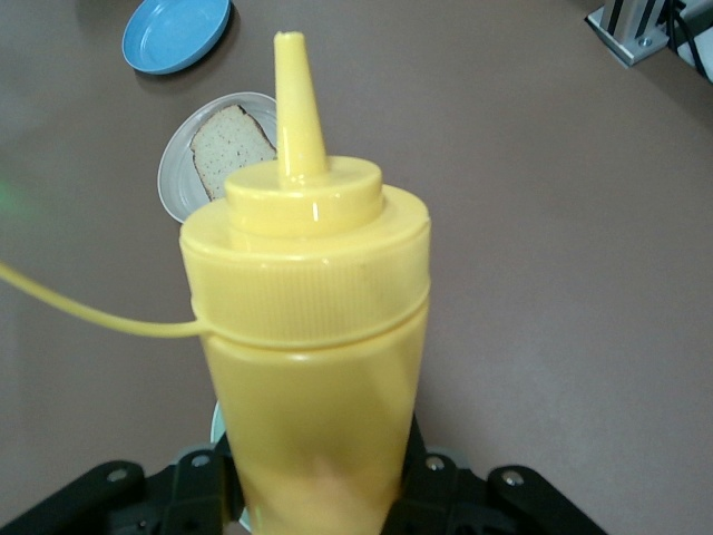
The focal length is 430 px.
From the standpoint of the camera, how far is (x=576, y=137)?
442mm

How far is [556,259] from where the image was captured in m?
0.408

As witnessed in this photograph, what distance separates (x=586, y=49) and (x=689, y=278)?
27.3 centimetres

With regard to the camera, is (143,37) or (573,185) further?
(143,37)

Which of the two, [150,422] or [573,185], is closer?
[573,185]

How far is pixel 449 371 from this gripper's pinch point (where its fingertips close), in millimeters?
259

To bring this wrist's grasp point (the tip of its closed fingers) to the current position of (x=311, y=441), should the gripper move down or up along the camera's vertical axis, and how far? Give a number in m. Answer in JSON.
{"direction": "up", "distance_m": 0.019}

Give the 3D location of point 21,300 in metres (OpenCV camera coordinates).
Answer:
(-0.477, 0.043, 0.603)

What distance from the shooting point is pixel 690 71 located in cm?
43.1

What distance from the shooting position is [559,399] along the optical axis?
0.367 m

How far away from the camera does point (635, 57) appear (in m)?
0.444

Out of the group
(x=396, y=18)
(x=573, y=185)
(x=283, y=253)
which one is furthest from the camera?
(x=396, y=18)

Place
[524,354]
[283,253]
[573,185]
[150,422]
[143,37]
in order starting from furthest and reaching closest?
[143,37], [150,422], [573,185], [524,354], [283,253]

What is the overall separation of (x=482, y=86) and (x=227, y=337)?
0.496 meters

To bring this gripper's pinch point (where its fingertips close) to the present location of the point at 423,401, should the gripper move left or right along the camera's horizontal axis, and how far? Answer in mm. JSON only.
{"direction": "right", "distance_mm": 71}

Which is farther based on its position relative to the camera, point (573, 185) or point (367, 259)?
point (573, 185)

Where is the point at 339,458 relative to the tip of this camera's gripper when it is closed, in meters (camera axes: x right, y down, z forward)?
(0.006, -0.013, -0.058)

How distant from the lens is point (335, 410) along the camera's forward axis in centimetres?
9.9

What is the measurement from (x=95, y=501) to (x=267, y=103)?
0.537m

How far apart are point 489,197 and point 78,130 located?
0.661m

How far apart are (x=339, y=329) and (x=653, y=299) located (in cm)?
38.4

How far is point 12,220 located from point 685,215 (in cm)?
88.5

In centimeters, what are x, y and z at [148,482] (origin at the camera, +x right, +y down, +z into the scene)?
(-5.6, 5.7, 11.4)

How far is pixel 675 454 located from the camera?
33.1 cm

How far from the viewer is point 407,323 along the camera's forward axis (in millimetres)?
96

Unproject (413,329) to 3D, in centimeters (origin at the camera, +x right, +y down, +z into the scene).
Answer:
(1.3, 1.4, 9.9)

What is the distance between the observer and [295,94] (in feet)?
0.296
